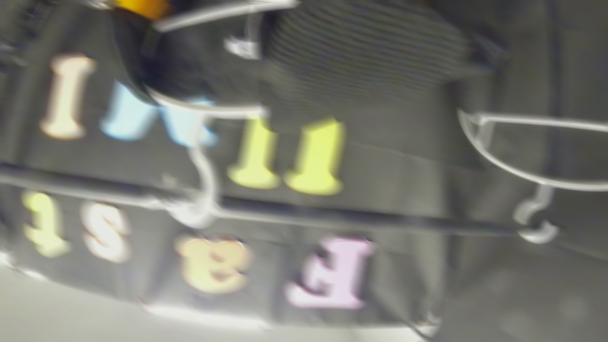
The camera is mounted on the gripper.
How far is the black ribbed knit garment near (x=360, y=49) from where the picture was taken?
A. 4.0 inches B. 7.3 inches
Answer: A
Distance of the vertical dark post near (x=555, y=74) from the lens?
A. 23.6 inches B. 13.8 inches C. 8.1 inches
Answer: B
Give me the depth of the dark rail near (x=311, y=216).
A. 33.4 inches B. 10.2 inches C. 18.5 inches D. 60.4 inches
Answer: B
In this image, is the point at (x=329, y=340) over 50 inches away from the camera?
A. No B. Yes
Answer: B
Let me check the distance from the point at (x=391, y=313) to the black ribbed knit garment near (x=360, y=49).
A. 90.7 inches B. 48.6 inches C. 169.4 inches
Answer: B
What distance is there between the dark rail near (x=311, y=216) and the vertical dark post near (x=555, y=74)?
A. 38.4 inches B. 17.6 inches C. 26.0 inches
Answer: B
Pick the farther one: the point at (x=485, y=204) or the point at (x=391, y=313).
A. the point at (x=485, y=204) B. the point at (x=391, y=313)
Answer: B
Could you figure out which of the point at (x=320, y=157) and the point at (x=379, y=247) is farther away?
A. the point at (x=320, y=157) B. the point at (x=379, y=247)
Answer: B
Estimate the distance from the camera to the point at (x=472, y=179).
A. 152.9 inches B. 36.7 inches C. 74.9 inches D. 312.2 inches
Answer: B
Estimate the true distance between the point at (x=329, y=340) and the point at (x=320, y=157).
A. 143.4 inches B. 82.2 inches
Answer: B
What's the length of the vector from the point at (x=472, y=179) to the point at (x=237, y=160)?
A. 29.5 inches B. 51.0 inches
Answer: A
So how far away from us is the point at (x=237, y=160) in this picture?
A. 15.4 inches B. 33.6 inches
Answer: B
